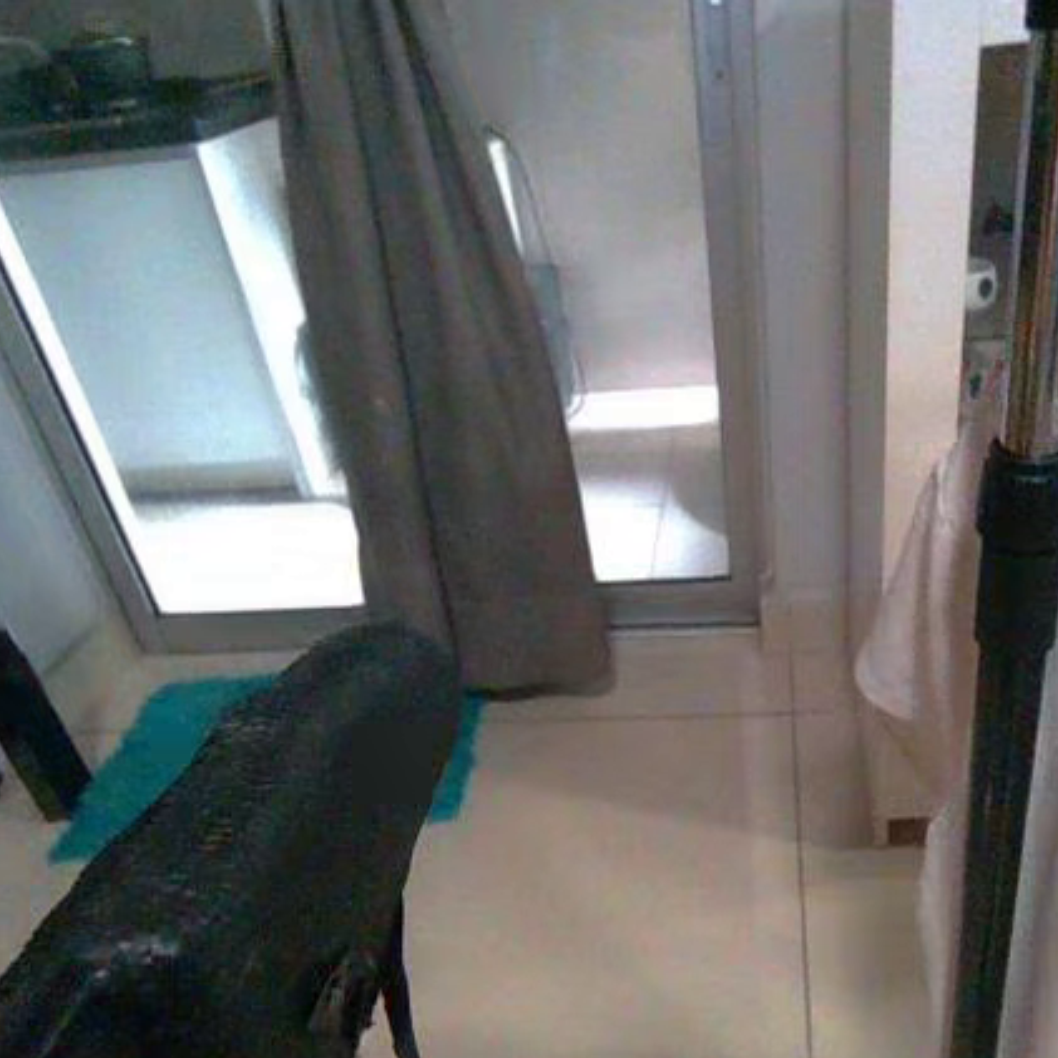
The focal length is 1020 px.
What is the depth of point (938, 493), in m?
0.412
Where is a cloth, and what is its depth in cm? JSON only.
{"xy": [441, 408], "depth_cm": 107.0}
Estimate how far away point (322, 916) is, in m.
0.069
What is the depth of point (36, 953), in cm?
5.8
